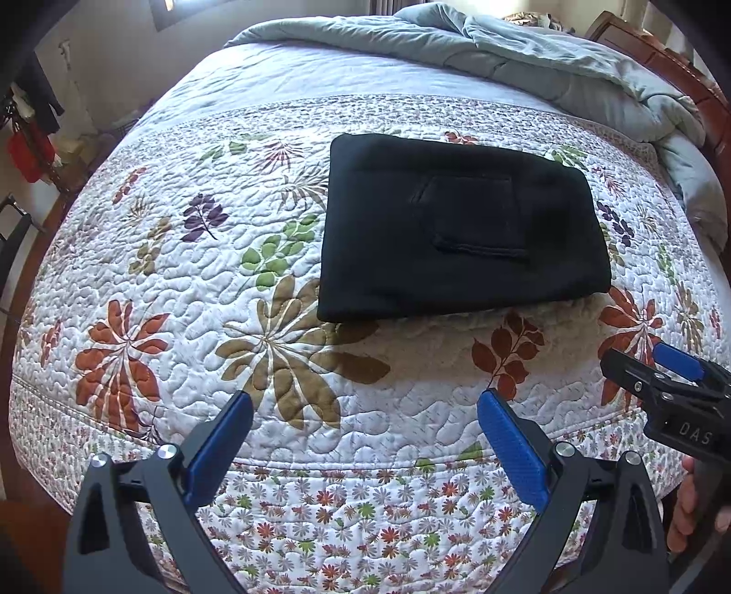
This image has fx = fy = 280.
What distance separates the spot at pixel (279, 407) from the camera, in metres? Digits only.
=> 0.211
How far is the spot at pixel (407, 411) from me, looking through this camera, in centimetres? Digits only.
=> 21.2
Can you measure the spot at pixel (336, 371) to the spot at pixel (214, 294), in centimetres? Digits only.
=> 14.3
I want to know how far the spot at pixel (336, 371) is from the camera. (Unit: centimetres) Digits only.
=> 22.5
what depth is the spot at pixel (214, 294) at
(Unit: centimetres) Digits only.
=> 24.9
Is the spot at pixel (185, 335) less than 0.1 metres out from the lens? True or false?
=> false
